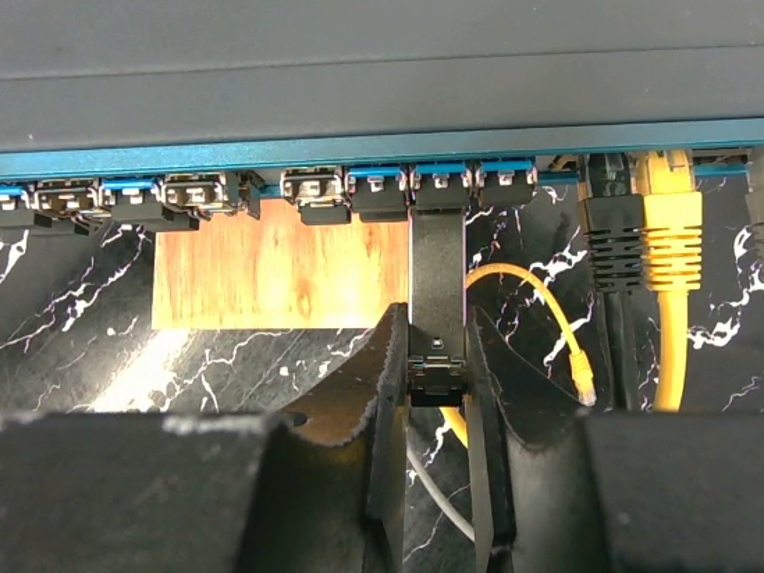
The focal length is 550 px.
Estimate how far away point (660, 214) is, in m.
0.12
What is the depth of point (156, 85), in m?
0.11
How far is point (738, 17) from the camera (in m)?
0.12
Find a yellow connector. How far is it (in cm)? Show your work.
Pixel: (665, 175)
Edge pixels: (647, 282), (699, 277)
Size in the image = sqrt((699 - 647)**2 + (282 - 277)**2) = 52 px
True size ~ 1.2 cm
Depth = focal length * true size / size in the image = 550 * 1.2 / 52 = 12.7 cm
